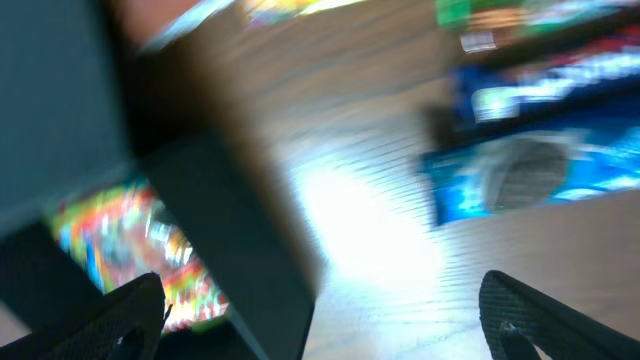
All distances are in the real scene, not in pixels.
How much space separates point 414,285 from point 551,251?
0.321 feet

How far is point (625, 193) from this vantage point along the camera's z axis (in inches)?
7.63

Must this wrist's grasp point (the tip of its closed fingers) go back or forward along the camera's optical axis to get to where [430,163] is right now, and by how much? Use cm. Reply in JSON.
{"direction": "forward", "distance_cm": 8.6}

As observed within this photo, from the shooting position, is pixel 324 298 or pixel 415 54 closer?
pixel 415 54

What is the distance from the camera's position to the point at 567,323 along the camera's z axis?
0.063m

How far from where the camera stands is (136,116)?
0.782 ft

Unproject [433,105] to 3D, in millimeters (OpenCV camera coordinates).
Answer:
(69, -44, 193)

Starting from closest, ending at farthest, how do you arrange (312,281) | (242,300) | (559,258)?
(242,300) → (559,258) → (312,281)

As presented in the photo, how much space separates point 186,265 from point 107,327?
20.5 centimetres

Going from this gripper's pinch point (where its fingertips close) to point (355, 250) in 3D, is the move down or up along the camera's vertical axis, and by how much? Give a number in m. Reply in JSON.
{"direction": "down", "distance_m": 0.021}

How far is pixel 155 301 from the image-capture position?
0.091 m

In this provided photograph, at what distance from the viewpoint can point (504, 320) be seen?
0.273 ft

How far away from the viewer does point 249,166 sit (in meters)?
0.238

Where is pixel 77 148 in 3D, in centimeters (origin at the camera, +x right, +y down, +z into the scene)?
(-12.7, -1.6, 17.1)

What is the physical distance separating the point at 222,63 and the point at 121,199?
0.129m

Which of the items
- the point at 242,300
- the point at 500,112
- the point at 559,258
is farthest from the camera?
the point at 559,258

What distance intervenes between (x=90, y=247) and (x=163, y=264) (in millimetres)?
65

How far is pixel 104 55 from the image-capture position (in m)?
0.166

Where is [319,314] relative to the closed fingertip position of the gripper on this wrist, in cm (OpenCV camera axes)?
(0.2, 8.9, 20.0)

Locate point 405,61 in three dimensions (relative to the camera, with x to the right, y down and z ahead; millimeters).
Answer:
(51, -67, 185)

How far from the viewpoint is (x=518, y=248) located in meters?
0.225

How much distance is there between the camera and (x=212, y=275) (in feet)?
0.600

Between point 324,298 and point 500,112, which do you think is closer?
point 500,112

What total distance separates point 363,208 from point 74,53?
196 mm

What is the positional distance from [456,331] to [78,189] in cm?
29.2

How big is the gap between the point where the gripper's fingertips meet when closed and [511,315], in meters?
0.051

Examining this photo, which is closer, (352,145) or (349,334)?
(352,145)
